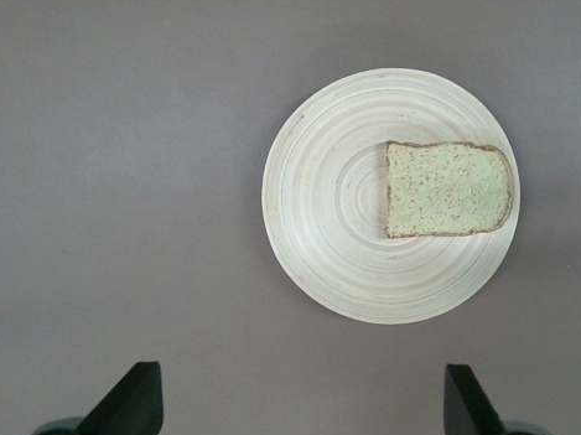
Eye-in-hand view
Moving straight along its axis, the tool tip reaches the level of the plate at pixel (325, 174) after 43 cm.
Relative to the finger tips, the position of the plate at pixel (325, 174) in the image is higher.
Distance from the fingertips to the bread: 43 cm.
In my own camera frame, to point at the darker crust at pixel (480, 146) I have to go up.
